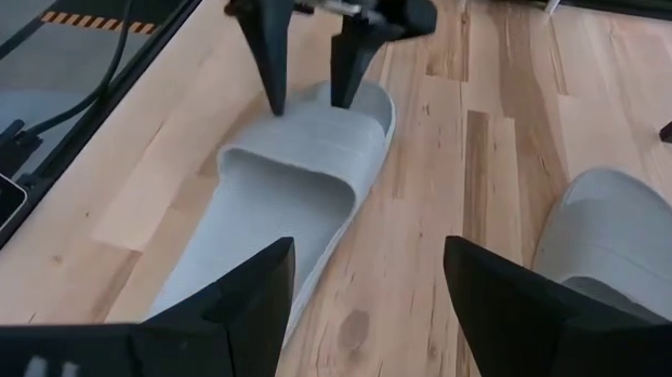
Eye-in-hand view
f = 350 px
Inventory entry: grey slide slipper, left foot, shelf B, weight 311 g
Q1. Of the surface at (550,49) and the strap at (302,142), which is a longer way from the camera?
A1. The surface at (550,49).

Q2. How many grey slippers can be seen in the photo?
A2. There are two grey slippers.

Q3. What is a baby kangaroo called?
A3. A joey

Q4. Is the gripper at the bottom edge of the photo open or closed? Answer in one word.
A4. Open

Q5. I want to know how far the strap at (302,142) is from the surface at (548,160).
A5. Roughly 0.22 metres.

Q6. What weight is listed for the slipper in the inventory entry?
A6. The listed weight is 311 g.

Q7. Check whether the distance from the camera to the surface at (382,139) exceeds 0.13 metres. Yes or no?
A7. Yes.

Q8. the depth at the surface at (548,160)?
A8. Roughly 0.30 metres.

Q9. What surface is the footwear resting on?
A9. A light wooden tabletop

